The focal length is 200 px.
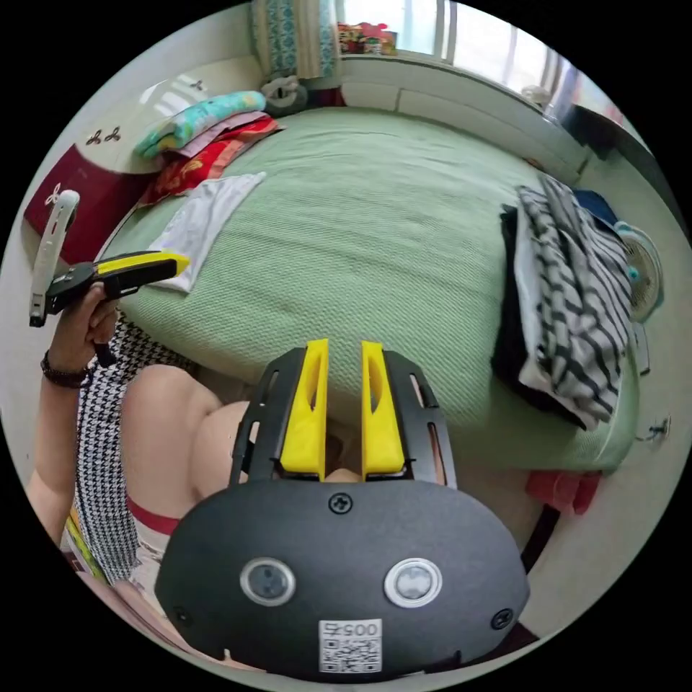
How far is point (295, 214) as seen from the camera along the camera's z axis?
11.71 inches

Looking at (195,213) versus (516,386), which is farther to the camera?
(195,213)

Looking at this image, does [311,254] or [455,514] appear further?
[311,254]

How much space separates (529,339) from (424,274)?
169 mm

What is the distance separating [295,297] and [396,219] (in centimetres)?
21.6

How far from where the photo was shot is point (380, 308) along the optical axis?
0.25 meters

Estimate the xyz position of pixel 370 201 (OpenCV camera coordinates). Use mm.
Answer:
(41, -271, 306)

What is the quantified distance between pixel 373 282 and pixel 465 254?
0.17 meters

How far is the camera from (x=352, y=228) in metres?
0.28

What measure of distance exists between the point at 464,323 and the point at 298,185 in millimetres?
405

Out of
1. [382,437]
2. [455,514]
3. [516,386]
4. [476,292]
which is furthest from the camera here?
[476,292]

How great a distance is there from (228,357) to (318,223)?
253mm

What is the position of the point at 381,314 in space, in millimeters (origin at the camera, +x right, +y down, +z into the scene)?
(42, -46, 247)

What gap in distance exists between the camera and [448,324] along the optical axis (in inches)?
9.60

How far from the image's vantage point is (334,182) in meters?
0.32

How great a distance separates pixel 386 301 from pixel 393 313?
19 mm

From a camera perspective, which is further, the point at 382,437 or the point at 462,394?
the point at 462,394

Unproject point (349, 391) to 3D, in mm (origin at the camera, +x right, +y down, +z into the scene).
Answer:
(2, 47, 239)

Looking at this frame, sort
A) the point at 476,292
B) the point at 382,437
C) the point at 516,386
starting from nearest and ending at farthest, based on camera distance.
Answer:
the point at 382,437 < the point at 516,386 < the point at 476,292

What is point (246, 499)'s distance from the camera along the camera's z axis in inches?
1.71

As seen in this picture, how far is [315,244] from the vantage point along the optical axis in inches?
10.99

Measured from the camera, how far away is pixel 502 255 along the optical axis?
0.897 ft

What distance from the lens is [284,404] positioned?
78 mm
